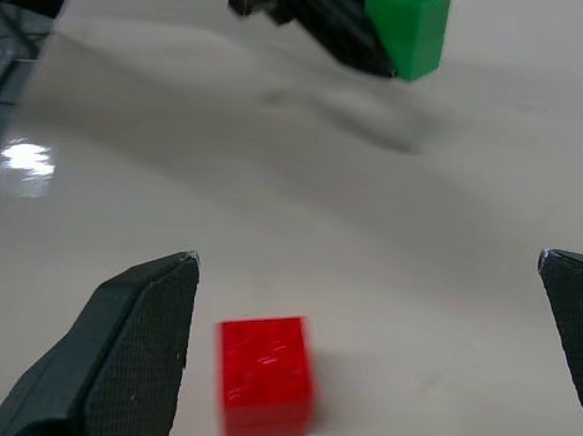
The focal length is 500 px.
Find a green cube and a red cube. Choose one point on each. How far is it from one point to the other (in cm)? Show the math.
Green cube: pixel (409, 15), depth ≈ 24.3 cm
Red cube: pixel (263, 358), depth ≈ 16.5 cm
Difference in the image plane ≈ 15.9 cm
Depth difference = 24.3 - 16.5 = 7.8 cm
Distance = √(difference in the image plane² + depth difference²) = √(15.9² + 7.8²) = 17.7 cm
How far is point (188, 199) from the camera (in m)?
0.250
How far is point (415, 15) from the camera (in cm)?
24.1
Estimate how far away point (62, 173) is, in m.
0.254
